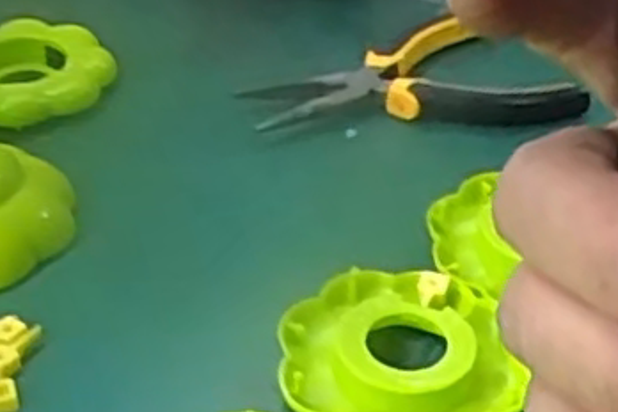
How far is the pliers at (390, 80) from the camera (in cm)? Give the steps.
Edges: (236, 97), (585, 88)
Actual size across the line of sight ≈ 15.7 cm
Size in pixels = √((585 − 236)² + (97 − 88)²) = 349 px
Focal length ≈ 1080 px
Depth = focal length × actual size ÷ size in pixels = 1080 × 15.7 ÷ 349 = 48.6 cm
